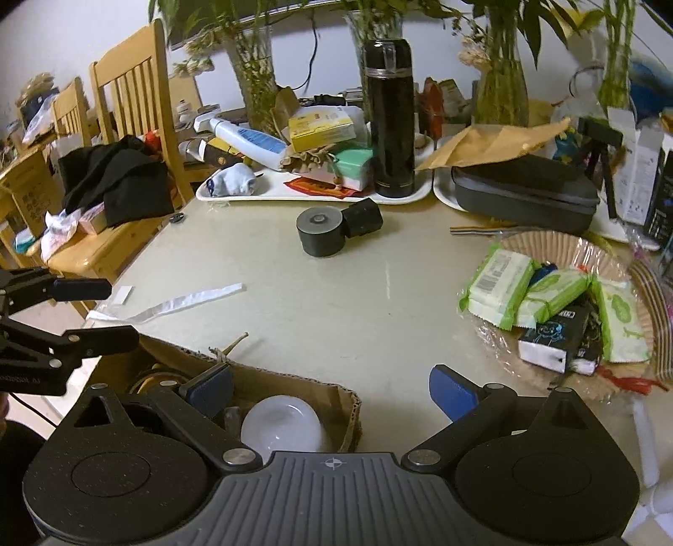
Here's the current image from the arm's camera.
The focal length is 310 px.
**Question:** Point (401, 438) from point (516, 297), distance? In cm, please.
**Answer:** About 16.4 centimeters

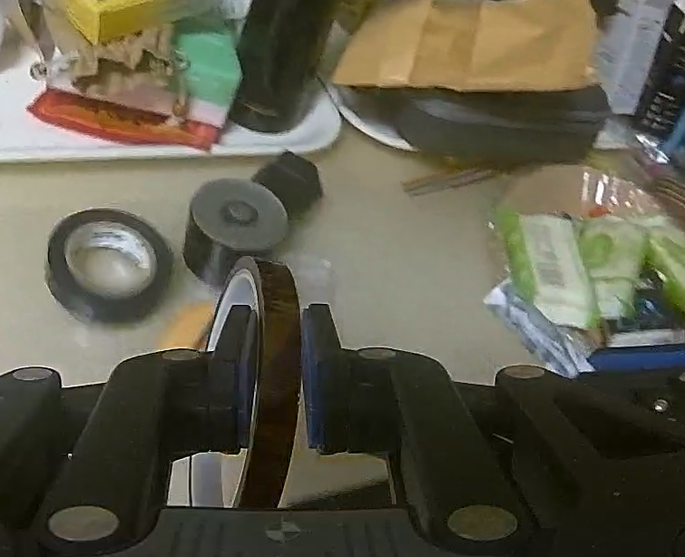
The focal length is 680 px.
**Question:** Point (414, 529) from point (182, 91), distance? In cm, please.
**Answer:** About 42.2 centimeters

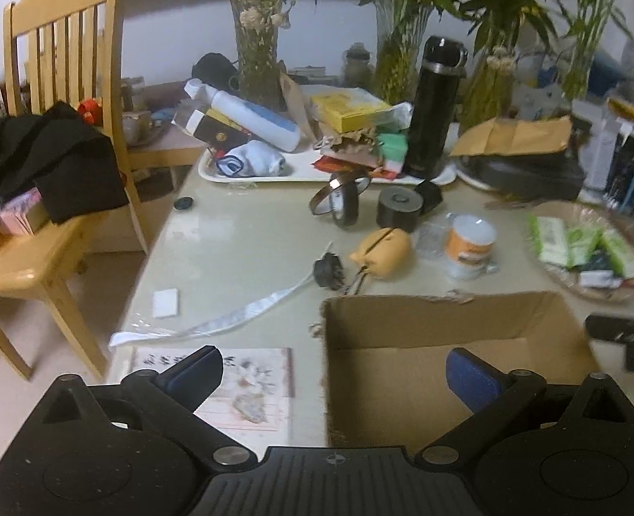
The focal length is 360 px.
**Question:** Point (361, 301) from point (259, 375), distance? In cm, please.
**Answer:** About 11.6 centimeters

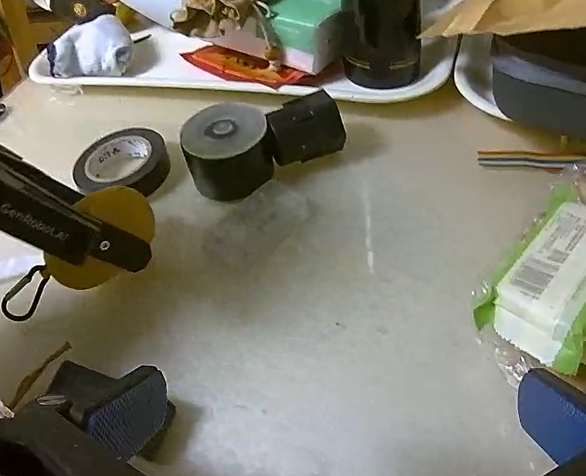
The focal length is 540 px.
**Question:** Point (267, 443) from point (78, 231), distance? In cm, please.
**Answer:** About 13.0 centimeters

